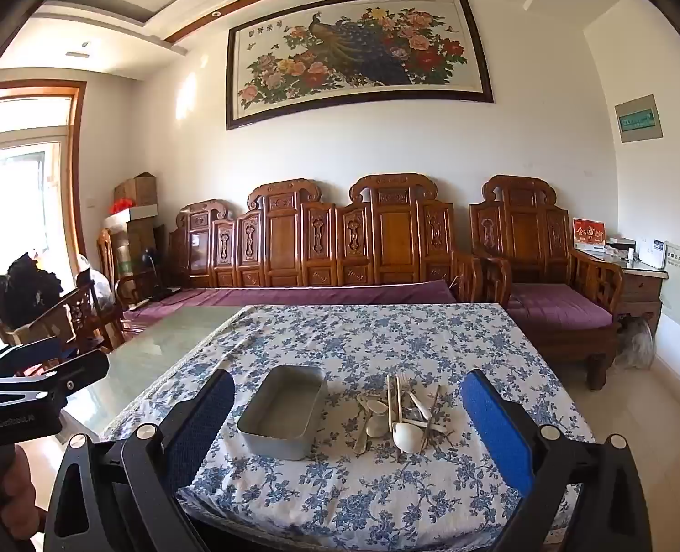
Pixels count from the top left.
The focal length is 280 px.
Seen from the camera, the surface at (362, 309) lies at a depth of 1.0 meters.
From the look of it, the surface at (246, 391) is 0.6 meters from the camera.
The camera is separated from the surface at (329, 245) by 1.7 meters.
Seen from the camera, the surface at (566, 337) lies at a depth of 0.9 meters.
The range from the camera to the surface at (413, 112) is 1.5 meters.
Between the surface at (413, 112) and the surface at (516, 268), the distance is 1.1 meters.
From the viewpoint of this photo, the surface at (520, 215) is 1.4 meters away.
